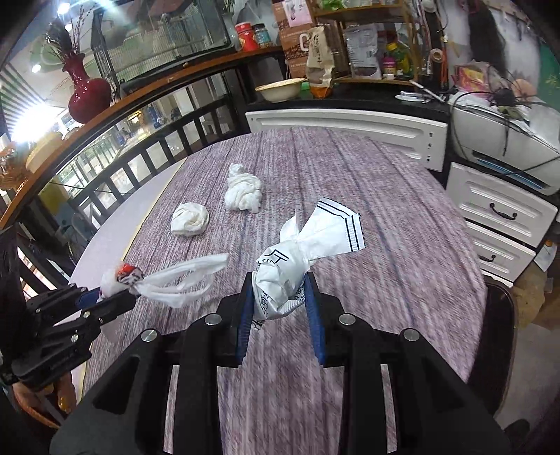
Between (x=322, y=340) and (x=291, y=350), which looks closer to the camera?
(x=322, y=340)

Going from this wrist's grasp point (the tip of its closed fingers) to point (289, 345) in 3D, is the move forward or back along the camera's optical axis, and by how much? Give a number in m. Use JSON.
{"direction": "forward", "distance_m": 0.035}

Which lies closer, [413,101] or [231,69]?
[413,101]

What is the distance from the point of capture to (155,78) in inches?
22.08

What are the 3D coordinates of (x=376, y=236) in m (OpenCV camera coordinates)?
(0.106, 0.011, 0.223)

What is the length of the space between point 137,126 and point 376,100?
131.1 cm

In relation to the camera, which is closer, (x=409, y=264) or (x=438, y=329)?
(x=438, y=329)

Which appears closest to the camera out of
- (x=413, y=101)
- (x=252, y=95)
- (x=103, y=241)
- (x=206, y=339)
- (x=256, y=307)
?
(x=206, y=339)

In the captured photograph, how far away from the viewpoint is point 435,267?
0.568ft

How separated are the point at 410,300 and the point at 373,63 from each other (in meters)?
0.778

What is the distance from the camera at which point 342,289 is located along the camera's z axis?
190mm

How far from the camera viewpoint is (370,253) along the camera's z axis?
209mm

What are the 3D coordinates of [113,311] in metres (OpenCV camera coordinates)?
(-0.133, 0.067, 0.122)

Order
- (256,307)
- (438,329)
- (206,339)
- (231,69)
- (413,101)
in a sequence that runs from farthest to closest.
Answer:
(231,69)
(413,101)
(438,329)
(256,307)
(206,339)

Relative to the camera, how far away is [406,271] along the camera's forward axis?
18.3 cm

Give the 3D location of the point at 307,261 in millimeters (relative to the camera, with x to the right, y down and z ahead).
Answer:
(14, 19, 116)

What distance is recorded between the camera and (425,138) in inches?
17.63

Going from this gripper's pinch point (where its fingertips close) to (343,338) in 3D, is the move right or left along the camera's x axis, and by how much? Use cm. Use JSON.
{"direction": "right", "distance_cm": 2.2}

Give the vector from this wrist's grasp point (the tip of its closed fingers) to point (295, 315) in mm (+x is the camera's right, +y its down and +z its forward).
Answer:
(12, 44, 54)

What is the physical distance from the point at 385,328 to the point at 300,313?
7.8 cm

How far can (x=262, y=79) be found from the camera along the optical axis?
1144 mm

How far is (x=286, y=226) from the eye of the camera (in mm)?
141

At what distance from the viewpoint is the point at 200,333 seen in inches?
2.66

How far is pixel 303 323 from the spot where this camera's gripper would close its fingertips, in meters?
0.070

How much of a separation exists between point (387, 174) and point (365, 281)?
7.53 inches

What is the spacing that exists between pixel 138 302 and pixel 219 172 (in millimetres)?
312

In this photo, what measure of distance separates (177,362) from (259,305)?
5.0cm
